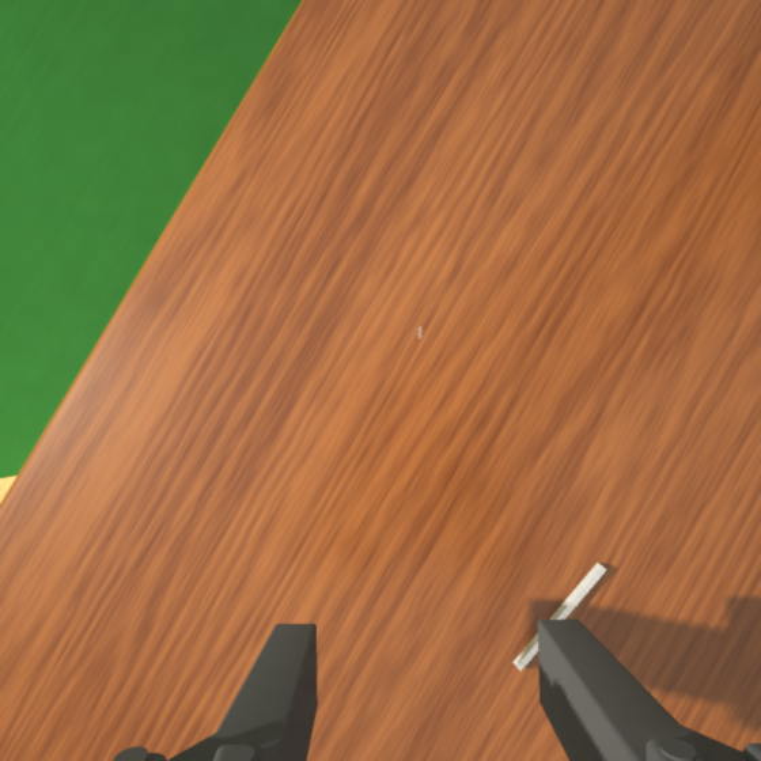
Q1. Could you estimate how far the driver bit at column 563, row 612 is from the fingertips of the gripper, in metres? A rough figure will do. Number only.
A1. 0.06

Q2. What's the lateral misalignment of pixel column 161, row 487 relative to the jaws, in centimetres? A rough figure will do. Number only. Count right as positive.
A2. -8

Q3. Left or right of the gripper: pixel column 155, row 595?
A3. left

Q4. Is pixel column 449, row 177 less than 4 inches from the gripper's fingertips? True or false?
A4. false

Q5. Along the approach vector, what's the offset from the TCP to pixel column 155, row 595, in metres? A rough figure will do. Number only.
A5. 0.05

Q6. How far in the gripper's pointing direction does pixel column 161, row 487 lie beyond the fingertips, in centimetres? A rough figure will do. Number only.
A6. 5

